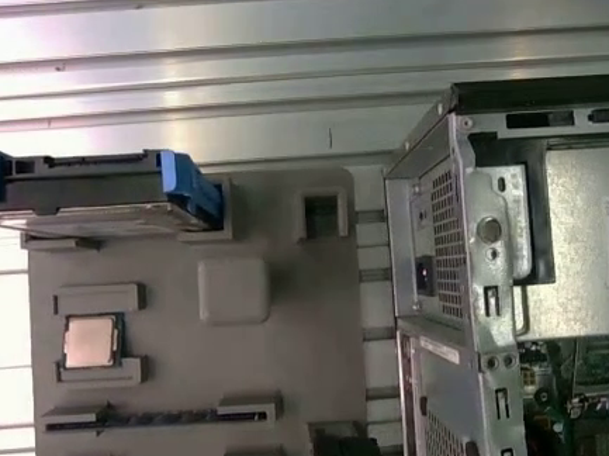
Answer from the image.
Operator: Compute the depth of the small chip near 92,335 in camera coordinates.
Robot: Approximately 35.6 cm.
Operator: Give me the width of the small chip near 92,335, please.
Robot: About 3.4 cm, judging by the image.
